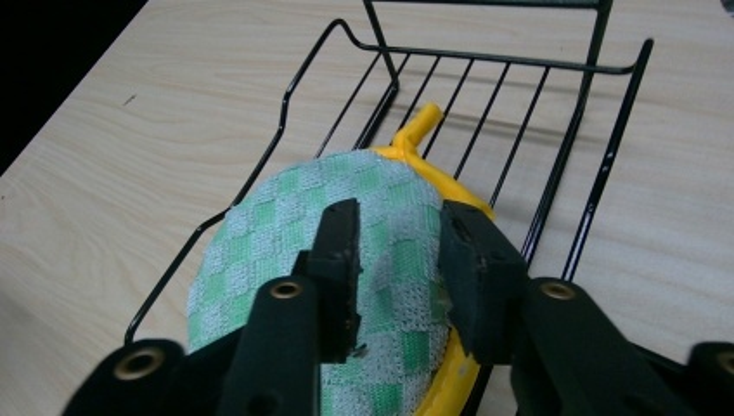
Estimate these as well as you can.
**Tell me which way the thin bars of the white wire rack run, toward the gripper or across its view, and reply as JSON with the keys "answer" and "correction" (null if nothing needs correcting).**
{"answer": "toward the gripper", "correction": "The wire rack is black, not white."}

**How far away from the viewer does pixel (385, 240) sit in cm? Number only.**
11.7

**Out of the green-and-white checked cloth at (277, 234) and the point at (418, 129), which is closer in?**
green-and-white checked cloth

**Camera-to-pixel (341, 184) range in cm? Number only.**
13.8

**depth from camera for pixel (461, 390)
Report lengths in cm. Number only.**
10.3

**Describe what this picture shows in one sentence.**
A dark two-fingered gripper is positioned over a rounded green checked fabric item with a yellow edge, which rests on a black wire rack on a pale wood-grain surface.

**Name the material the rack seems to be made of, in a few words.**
Black-coated metal wire

